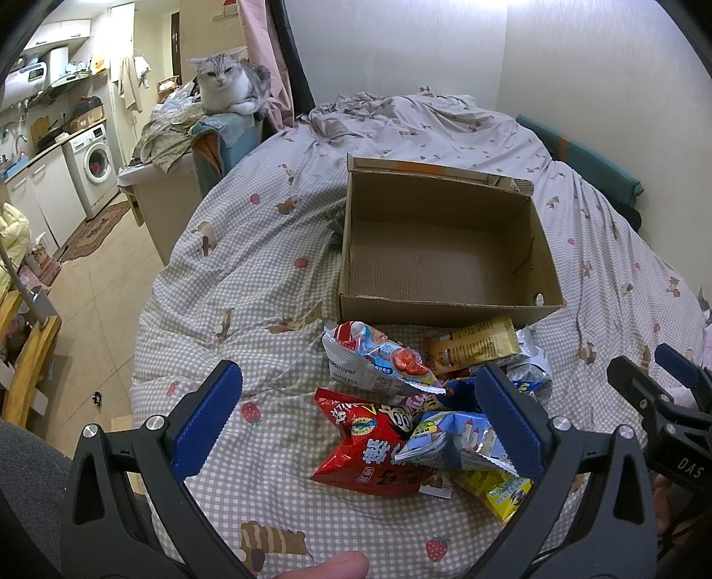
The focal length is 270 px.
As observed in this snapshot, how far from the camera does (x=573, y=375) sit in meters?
0.271

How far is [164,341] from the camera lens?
28.1 centimetres

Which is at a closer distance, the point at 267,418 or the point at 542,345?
the point at 267,418

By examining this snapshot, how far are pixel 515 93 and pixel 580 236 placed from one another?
1448mm

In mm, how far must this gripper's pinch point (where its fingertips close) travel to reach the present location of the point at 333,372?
117

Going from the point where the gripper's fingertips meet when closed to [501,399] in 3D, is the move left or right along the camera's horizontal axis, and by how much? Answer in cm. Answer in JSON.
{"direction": "right", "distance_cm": 5.2}

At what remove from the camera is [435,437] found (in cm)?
16.7

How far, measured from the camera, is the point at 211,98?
18.49 inches

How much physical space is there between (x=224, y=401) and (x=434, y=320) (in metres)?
0.268

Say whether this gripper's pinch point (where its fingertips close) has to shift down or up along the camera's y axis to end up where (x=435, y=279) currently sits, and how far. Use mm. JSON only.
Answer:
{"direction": "up", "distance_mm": 44}

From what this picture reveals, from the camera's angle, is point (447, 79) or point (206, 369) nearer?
point (206, 369)

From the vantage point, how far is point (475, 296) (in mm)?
379

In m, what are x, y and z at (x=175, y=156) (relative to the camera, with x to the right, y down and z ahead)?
(-0.520, -0.367, 0.590)

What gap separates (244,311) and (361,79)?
61.95 inches

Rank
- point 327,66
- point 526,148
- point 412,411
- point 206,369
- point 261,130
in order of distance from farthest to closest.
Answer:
point 327,66 → point 526,148 → point 261,130 → point 206,369 → point 412,411

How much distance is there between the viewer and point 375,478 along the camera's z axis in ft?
0.589

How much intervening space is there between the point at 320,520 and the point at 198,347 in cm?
24.5

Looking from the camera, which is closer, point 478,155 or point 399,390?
point 399,390

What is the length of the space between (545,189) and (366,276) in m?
0.664

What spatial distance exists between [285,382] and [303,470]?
0.313 feet

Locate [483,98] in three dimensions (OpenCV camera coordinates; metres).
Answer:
(0.857, -1.277, 1.408)

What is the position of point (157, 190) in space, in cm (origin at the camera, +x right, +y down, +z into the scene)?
(-62.1, -29.4, 64.8)

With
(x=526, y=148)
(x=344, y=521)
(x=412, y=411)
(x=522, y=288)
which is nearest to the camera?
(x=344, y=521)

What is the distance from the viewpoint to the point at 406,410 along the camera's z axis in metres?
0.233

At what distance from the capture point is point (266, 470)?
20.1 cm

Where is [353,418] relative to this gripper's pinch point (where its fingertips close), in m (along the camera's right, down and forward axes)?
(-0.003, 0.070, 0.067)

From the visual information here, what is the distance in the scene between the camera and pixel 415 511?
0.592 feet
